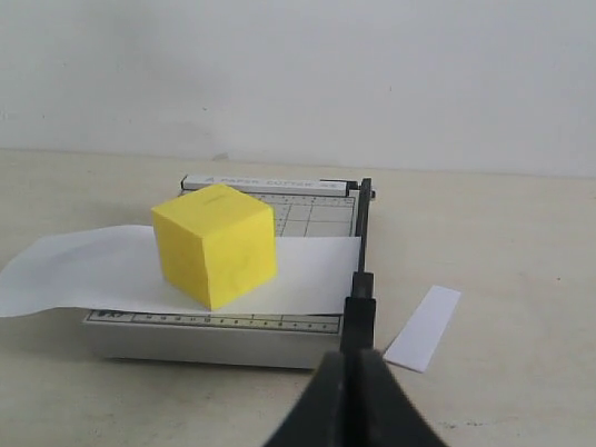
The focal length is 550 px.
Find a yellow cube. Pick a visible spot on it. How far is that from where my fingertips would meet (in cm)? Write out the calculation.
Where the fingertips would meet: at (351, 389), depth ≈ 12.0 cm
Yellow cube: at (214, 244), depth ≈ 36.1 cm
Forward = object depth - fingertip depth = 36.1 - 12.0 = 24.1 cm
Right of the fingertips ≈ -9.2 cm
Down from the fingertips ≈ -3.2 cm
Total distance = sqrt(forward^2 + right^2 + down^2) = sqrt(24.1^2 + (-9.2)^2 + (-3.2)^2) = 26.0 cm
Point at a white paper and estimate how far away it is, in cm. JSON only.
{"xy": [78, 269], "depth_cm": 42.1}
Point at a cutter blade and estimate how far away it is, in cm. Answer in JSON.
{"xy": [360, 291], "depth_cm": 35.7}
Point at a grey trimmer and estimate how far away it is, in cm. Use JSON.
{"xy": [211, 336], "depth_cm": 37.3}
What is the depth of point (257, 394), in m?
0.37
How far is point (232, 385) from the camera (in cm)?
37.8
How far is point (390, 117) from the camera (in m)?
0.65
